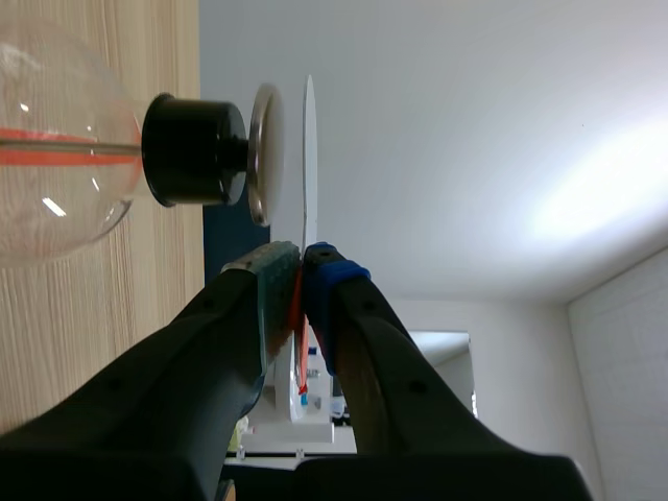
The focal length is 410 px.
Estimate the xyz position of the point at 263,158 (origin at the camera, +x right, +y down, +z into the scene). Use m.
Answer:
(-0.023, -0.028, 0.125)

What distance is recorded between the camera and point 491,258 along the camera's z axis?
2.146 m

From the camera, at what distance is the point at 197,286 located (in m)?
0.526

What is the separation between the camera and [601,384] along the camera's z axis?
2.317 metres

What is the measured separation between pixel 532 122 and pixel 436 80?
0.366 m

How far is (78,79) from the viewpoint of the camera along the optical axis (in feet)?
0.423

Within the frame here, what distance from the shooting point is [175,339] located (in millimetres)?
74

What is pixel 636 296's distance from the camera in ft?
6.906

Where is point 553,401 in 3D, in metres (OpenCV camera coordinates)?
(1.297, 0.931, 2.456)

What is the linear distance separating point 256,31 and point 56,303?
986 mm

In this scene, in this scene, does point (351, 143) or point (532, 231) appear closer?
point (351, 143)

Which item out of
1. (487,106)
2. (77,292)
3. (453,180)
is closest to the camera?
(77,292)

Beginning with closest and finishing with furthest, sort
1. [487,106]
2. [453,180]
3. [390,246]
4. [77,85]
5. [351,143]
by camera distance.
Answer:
[77,85]
[487,106]
[351,143]
[453,180]
[390,246]

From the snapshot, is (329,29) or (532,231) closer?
(329,29)

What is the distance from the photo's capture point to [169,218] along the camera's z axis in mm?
429

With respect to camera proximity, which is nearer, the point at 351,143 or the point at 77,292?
the point at 77,292

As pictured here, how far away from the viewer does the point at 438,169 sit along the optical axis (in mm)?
1516

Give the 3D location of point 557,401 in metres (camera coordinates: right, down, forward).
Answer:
(1.322, 0.931, 2.455)

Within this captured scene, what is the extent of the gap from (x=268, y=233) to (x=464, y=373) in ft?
7.545

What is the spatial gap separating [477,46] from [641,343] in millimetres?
1852

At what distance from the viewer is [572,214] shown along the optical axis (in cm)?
174.1

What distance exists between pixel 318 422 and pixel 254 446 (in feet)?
1.200

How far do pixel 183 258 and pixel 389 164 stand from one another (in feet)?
3.736
